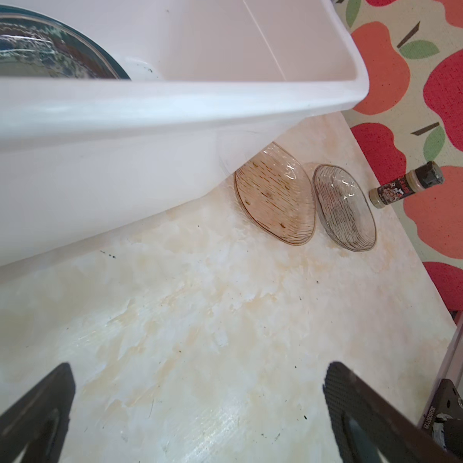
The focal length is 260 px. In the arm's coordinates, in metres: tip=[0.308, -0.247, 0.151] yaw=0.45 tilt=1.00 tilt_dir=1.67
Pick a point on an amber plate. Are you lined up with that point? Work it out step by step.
Amber plate: pixel (272, 180)
Where the gripper would land if it went straight down: (116, 368)
Error right in the image ≈ 0.195 m
Error up in the image ≈ 0.227 m
Image right, in the arm's axes = (cos(yaw), sin(yaw)) = (cos(0.45), sin(0.45)) = (0.900, 0.435)
Image up, in the arm's axes = (-sin(yaw), cos(yaw)) = (-0.435, 0.900)
Move = error right * image right + error up * image up = 0.195 * (0.900, 0.435) + 0.227 * (-0.435, 0.900) = (0.077, 0.289) m
New position = tip + move = (0.308, -0.247) + (0.077, 0.289) = (0.385, 0.042) m
Distance to move = sqrt(0.077^2 + 0.289^2) = 0.299 m
Lined up (within 0.02 m)? 0.299 >= 0.02, so no
